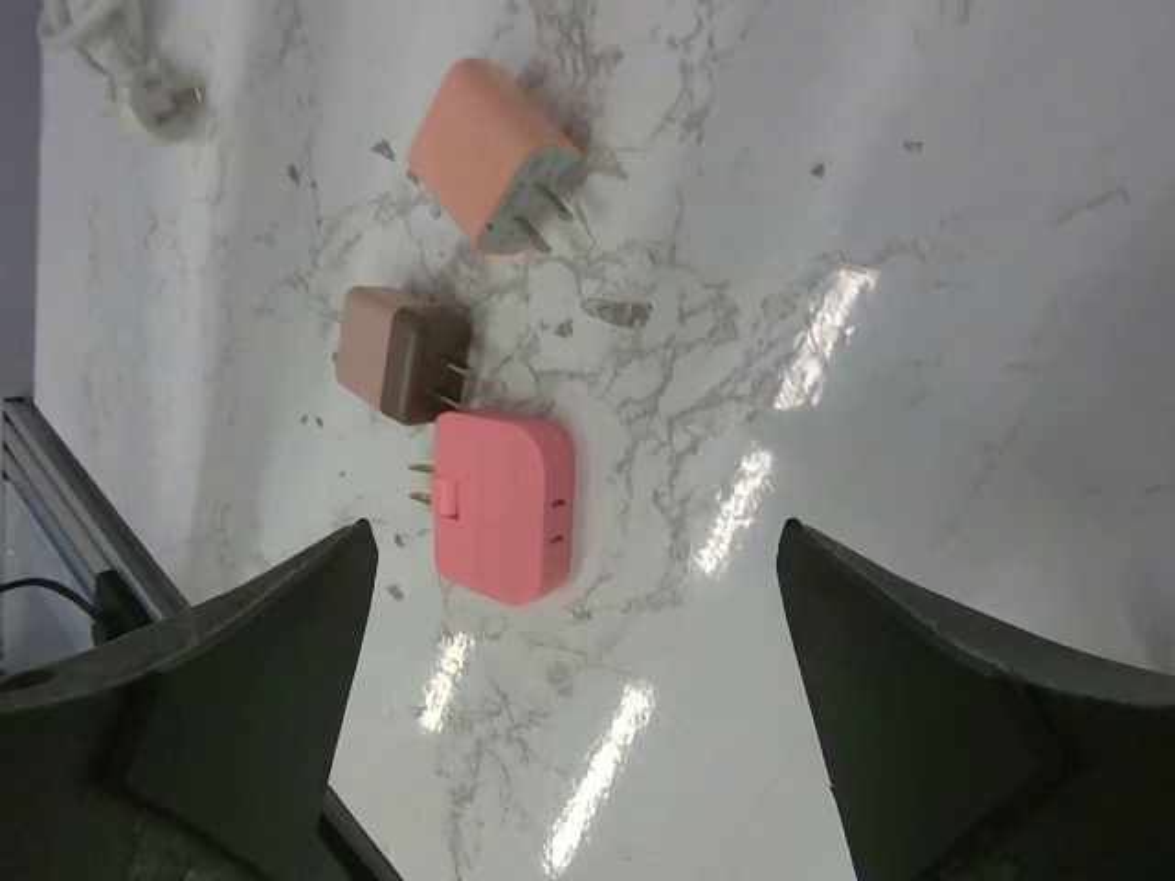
1. If the photo were rotated a quarter turn counterclockwise, would the brown plug end up nearer the top or bottom?
[A] bottom
[B] top
[A] bottom
2. Which half of the picture would contain the brown plug, right or left, after a flip that keeps the top and bottom edges where they are?
[A] right
[B] left
[A] right
